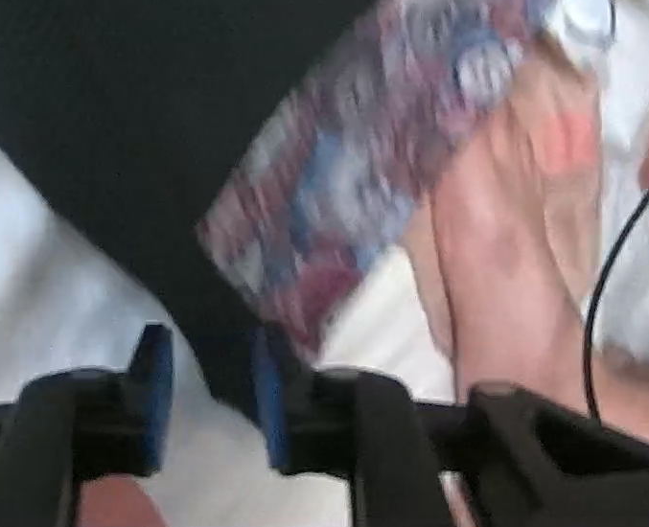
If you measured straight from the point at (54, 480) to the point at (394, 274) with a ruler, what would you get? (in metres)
0.215
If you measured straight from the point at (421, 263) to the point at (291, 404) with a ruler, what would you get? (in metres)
0.191
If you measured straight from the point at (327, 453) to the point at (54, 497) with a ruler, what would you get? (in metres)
0.046
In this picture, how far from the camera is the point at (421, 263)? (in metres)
0.293
